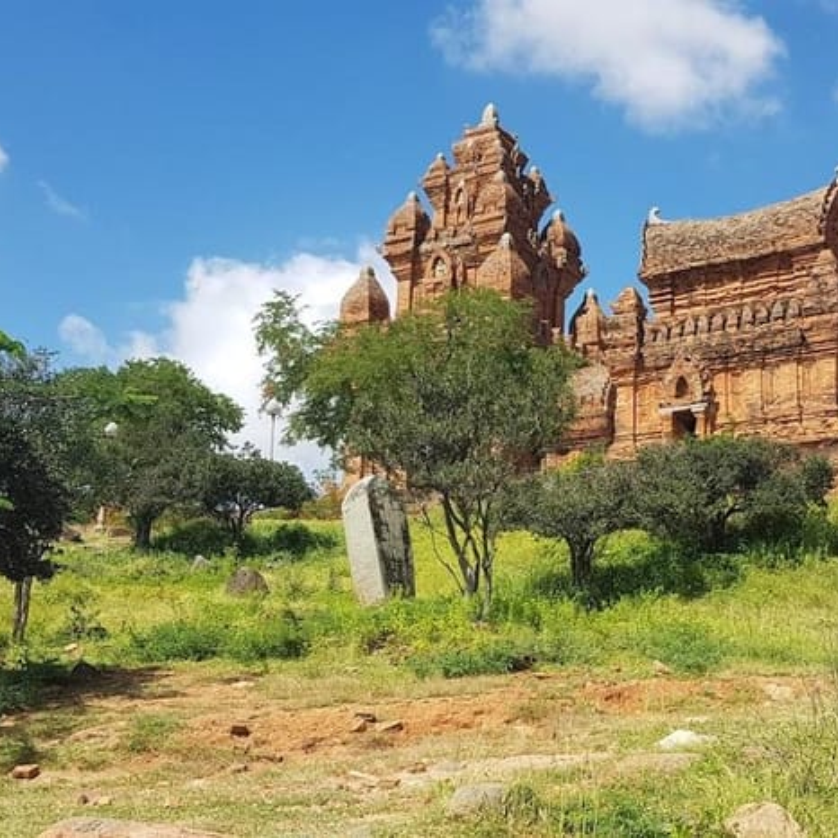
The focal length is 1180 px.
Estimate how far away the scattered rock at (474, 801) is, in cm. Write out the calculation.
Opposite edges: (448, 802), (507, 795)
Real span ≈ 31.2 cm
Apparent span = sqrt((507 - 448)^2 + (802 - 795)^2) = 59 px
Distance = focal length * real span / apparent span = 1180 * 31.2 / 59 = 624.0 cm
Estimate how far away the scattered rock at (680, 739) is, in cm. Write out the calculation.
Opposite edges: (656, 744), (710, 738)
Real span ≈ 38.1 cm
Apparent span = sqrt((710 - 656)^2 + (744 - 738)^2) = 54 px
Distance = focal length * real span / apparent span = 1180 * 38.1 / 54 = 832.6 cm
